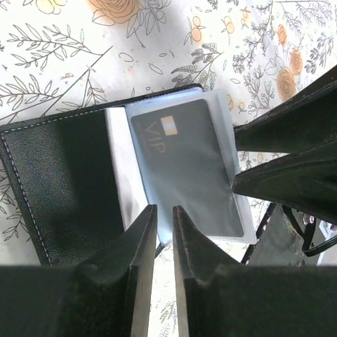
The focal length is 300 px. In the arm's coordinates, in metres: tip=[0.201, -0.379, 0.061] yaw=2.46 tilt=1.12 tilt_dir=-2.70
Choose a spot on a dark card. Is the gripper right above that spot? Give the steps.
Dark card: at (187, 161)
Where the gripper would land: (118, 206)
Offset right in the image ~ 0.027 m
Offset up in the image ~ 0.027 m
Image right, in the arm's axes = (cos(yaw), sin(yaw)) = (cos(2.46), sin(2.46)) = (-0.777, 0.630)
Image up, in the arm's axes = (-sin(yaw), cos(yaw)) = (-0.630, -0.777)
Move = offset right * image right + offset up * image up = 0.027 * (-0.777, 0.630) + 0.027 * (-0.630, -0.777) = (-0.038, -0.004) m
New position = tip + move = (0.201, -0.379) + (-0.038, -0.004) = (0.163, -0.383) m
Distance to move = sqrt((-0.038)**2 + (-0.004)**2) = 0.038 m
Lined up (within 0.02 m)? 0.038 >= 0.02, so no
